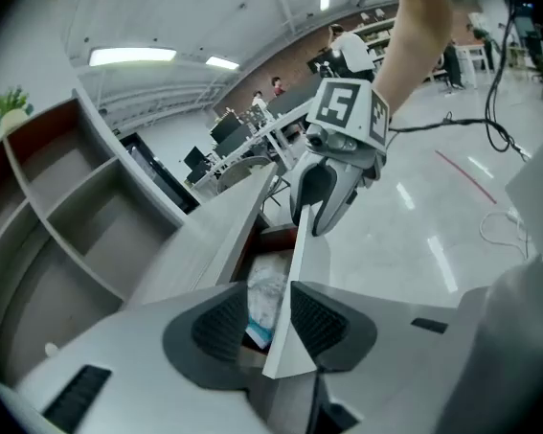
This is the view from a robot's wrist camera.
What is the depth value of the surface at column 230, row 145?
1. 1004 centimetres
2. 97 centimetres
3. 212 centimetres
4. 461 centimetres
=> 3
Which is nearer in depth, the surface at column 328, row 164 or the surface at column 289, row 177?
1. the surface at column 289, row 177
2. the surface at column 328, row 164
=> 2
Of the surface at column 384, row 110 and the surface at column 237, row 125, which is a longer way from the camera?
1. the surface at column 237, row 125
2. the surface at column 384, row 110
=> 1
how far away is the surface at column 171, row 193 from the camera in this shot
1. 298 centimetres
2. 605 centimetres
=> 1
